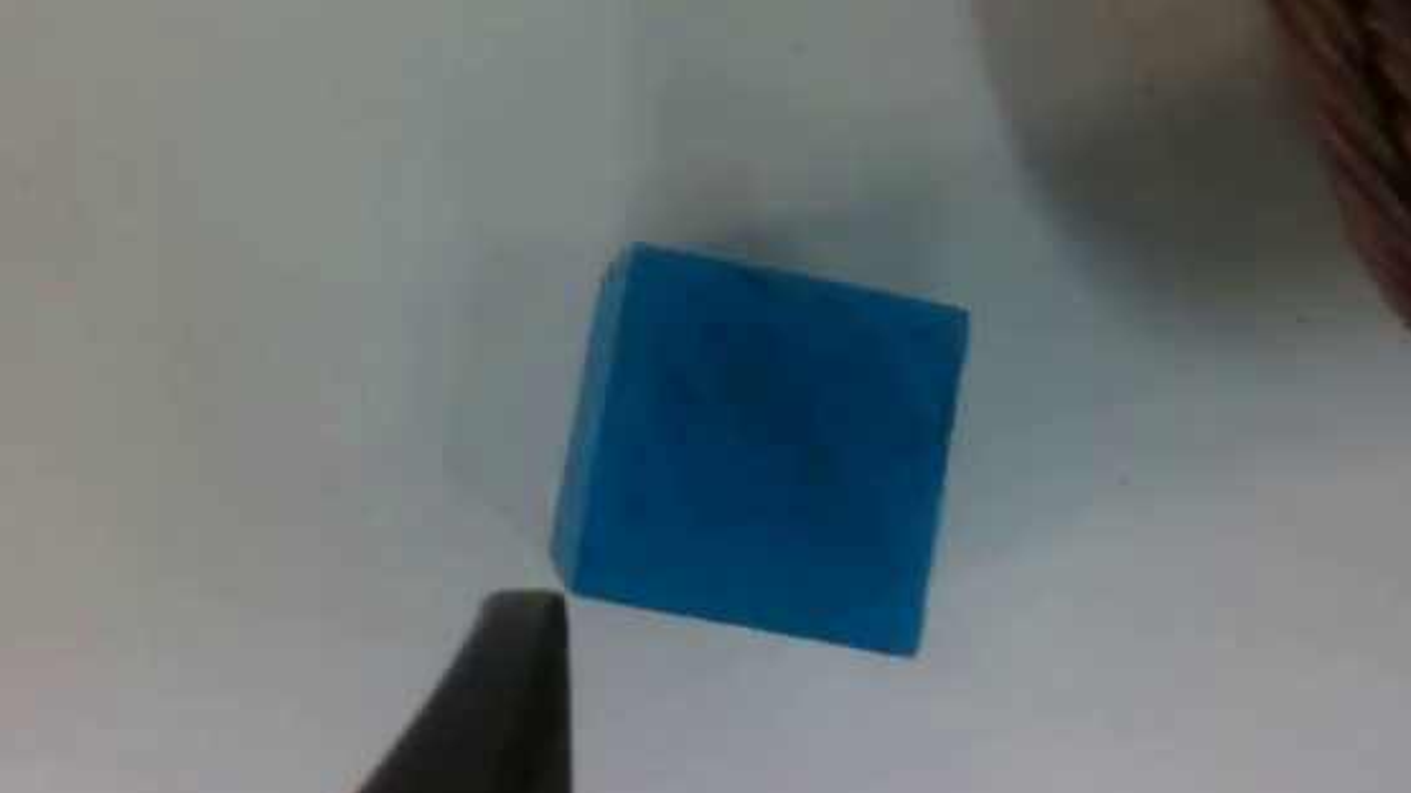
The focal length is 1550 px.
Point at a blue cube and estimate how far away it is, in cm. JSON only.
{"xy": [766, 413], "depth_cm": 21.5}
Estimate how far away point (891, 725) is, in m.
0.263
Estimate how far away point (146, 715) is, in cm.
25.1
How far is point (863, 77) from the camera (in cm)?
27.2
